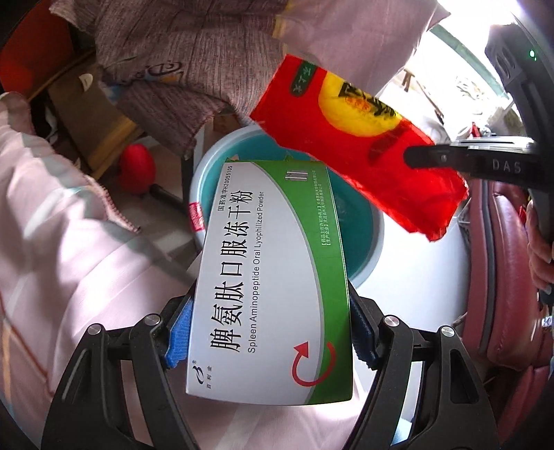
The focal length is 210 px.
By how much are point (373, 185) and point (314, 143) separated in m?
0.063

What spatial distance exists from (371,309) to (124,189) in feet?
2.527

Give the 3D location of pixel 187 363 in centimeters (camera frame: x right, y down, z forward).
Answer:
(-3.7, 6.2, 7.5)

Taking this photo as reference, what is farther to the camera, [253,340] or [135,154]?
[135,154]

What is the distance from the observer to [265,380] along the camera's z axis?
0.234 ft

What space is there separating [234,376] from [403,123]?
0.203 metres

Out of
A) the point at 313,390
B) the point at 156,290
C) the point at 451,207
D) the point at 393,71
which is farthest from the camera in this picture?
the point at 393,71

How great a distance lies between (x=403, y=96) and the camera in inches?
58.74

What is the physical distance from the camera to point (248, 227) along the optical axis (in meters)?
0.112

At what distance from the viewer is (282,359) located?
0.077 metres

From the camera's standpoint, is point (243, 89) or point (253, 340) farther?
point (243, 89)

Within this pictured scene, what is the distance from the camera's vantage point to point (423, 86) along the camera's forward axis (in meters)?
1.216

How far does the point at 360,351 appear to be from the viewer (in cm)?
7.4

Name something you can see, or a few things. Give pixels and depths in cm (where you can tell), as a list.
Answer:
- pink quilted cover (52, 225)
- white floor (416, 276): 73.6 cm

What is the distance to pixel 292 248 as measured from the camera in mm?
106

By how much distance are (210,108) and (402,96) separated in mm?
2106

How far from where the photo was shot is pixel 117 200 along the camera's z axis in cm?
58.4

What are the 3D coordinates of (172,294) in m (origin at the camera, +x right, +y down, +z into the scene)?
(-0.062, 0.043, 0.119)
